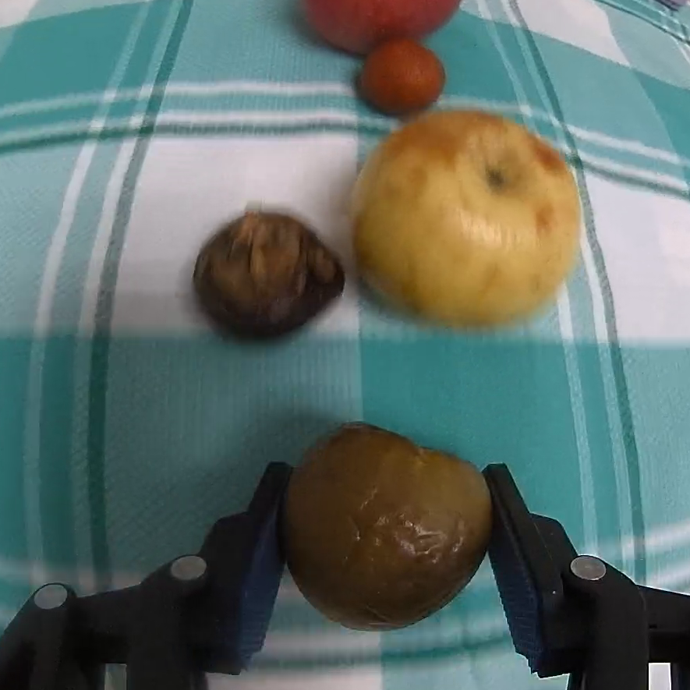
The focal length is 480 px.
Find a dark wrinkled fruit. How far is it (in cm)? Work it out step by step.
Location: (266, 272)
Edge pixels: (210, 320), (316, 233)
Size in the image = √((316 − 210)² + (320 − 233)²) = 137 px
Real size ≈ 3.7 cm
Depth = focal length × real size / size in the image = 480 × 3.7 / 137 = 13.0 cm
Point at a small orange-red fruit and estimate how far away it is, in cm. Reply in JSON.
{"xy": [401, 76], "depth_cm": 15.3}
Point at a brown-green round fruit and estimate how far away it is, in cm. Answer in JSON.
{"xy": [386, 529], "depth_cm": 8.2}
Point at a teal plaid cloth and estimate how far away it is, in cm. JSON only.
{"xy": [0, 428], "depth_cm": 11.2}
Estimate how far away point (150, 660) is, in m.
0.050
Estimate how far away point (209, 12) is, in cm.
17.2
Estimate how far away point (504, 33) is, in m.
0.203
